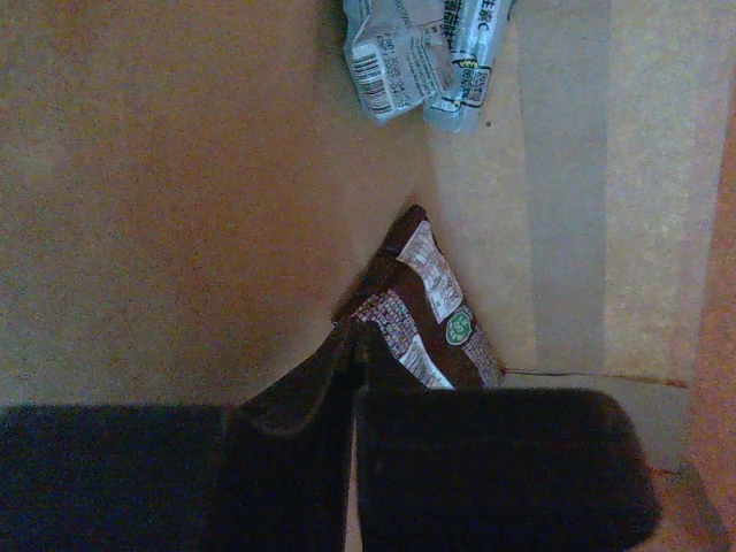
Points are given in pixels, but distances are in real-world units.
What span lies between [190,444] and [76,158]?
8.6 centimetres

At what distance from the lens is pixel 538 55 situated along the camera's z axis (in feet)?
0.58

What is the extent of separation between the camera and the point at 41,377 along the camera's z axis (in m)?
0.09

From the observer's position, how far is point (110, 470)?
3.1 centimetres

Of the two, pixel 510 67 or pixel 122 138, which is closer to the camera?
pixel 122 138

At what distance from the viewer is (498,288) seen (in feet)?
0.78

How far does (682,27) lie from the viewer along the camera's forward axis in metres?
0.15

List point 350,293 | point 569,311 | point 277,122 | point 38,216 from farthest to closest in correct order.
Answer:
1. point 569,311
2. point 350,293
3. point 277,122
4. point 38,216

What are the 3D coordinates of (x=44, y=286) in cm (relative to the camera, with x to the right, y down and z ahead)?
(-6.8, 0.3, 9.2)

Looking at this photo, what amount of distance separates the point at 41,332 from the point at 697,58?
0.21 metres

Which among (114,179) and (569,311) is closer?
(114,179)

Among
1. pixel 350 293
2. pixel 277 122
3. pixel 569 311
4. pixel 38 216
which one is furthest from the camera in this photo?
pixel 569 311

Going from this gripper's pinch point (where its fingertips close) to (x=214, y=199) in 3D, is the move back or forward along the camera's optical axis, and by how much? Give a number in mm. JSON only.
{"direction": "back", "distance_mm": 30}

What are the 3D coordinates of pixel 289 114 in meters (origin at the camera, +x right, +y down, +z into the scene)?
(-0.026, -0.048, 0.135)

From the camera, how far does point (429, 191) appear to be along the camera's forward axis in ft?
0.65

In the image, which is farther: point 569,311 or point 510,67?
point 569,311

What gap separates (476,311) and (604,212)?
0.08 m

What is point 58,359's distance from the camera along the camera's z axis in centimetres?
9.6

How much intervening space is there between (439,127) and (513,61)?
0.04m

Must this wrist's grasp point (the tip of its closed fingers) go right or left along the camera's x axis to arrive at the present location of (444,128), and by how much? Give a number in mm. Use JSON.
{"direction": "right", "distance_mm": 31}

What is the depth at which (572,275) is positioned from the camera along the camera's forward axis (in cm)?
21.9

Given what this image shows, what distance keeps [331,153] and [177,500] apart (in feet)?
0.44

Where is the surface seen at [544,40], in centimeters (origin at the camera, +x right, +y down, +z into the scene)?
(6.5, -9.0, 17.4)

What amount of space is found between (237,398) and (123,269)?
0.170 feet

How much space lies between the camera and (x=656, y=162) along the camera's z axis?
18.0 centimetres

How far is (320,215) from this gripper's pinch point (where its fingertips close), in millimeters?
39

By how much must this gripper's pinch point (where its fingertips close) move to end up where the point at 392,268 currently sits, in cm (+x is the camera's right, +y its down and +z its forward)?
(0.9, -1.8, 2.4)
